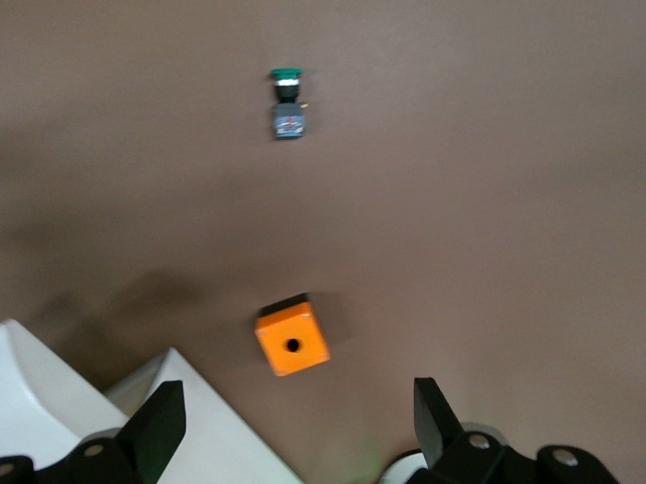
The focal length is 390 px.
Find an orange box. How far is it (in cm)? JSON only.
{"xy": [295, 347], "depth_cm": 53.0}
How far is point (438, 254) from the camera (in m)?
0.56
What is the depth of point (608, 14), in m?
0.48
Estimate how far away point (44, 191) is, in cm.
49.3
